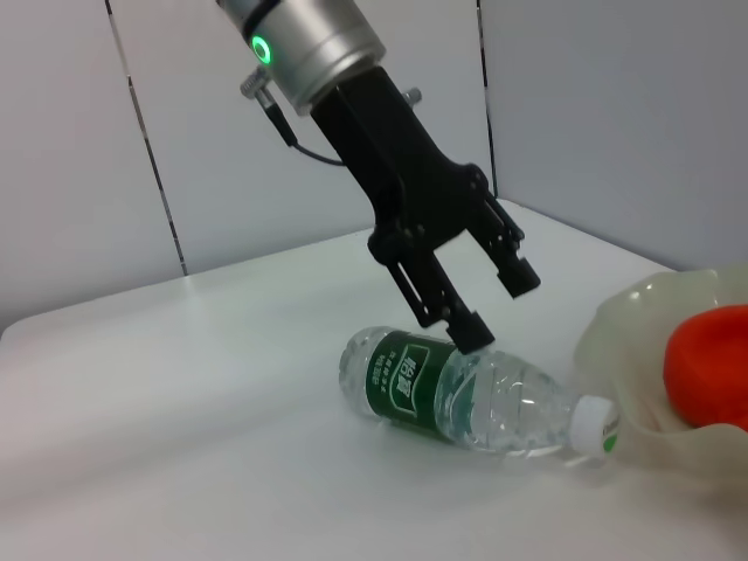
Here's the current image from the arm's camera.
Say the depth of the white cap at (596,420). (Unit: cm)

38.2

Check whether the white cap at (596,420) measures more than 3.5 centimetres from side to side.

No

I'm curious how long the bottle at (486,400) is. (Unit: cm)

17.7

